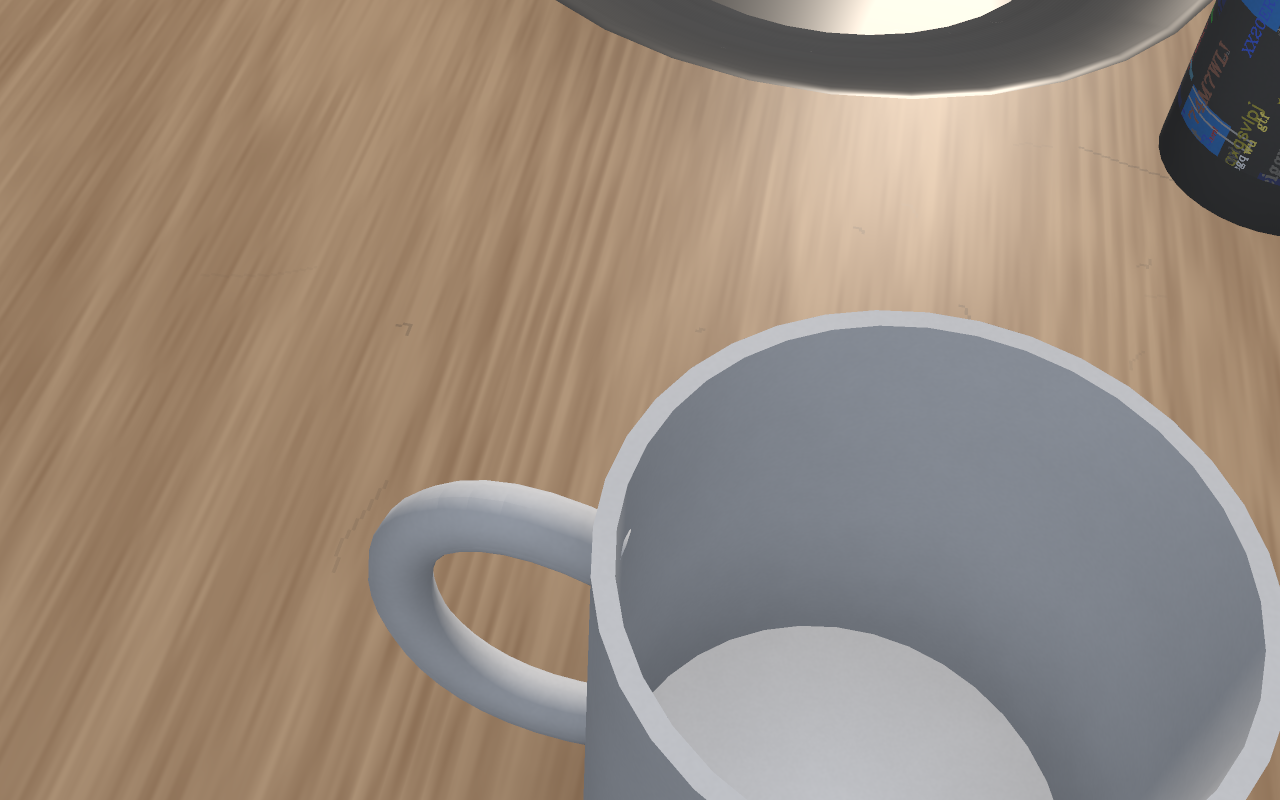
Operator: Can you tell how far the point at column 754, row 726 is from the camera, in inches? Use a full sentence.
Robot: The depth of the point at column 754, row 726 is 9.9 in.
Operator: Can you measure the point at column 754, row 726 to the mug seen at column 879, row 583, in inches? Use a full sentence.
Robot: The 3D distance between the point at column 754, row 726 and the mug seen at column 879, row 583 comes to 1.3 in.
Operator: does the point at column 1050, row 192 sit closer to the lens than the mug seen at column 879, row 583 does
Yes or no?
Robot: No
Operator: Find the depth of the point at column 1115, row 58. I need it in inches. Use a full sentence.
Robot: Relative to the camera, the point at column 1115, row 58 sits at a depth of 13.8 in.
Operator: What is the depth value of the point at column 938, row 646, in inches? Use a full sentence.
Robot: Along the camera's viewing axis, the point at column 938, row 646 is 10.1 in out.
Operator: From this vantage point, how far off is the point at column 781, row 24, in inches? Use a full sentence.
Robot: Along the camera's viewing axis, the point at column 781, row 24 is 15.1 in out.
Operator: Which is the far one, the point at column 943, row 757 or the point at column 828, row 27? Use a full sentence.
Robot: Comparing how far the point at column 943, row 757 and the point at column 828, row 27 are from the camera, the farther is the point at column 828, row 27.
